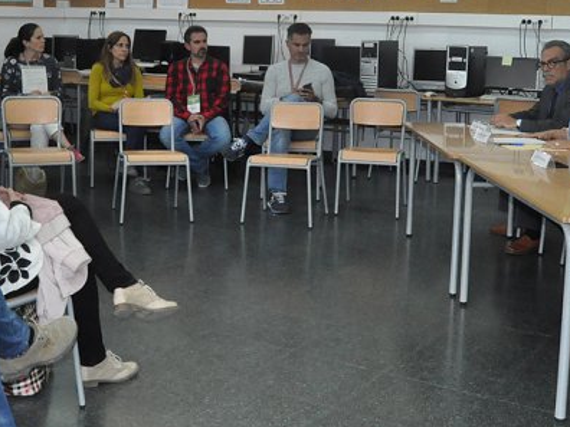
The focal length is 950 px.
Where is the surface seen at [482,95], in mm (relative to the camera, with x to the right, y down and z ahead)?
(1648, -988, 7972)

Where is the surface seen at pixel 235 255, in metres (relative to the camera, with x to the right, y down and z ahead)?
(-0.27, 0.23, 5.21)

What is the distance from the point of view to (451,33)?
847cm

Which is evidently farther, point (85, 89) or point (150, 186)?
point (85, 89)

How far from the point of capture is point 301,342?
12.5 feet

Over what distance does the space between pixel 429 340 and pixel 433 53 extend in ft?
15.5

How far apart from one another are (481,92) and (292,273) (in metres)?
3.74

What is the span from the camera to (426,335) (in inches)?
157

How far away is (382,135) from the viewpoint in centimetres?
880

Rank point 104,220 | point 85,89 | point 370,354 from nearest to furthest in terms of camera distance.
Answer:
point 370,354 < point 104,220 < point 85,89

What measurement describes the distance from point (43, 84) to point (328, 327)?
397cm

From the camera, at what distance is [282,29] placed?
925 centimetres

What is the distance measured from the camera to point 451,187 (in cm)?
773

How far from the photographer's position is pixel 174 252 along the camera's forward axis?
17.1 ft

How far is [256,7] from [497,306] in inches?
224

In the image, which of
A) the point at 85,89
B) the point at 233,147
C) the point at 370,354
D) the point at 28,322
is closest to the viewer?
the point at 28,322

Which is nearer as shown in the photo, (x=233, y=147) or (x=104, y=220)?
(x=104, y=220)

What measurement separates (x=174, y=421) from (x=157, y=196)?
13.0 ft

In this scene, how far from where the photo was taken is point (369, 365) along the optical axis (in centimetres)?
359

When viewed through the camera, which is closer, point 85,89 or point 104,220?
point 104,220

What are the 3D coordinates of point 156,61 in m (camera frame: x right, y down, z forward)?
(-1.32, -1.57, 9.62)

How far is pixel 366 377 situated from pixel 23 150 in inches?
132

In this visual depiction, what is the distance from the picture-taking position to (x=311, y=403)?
126 inches
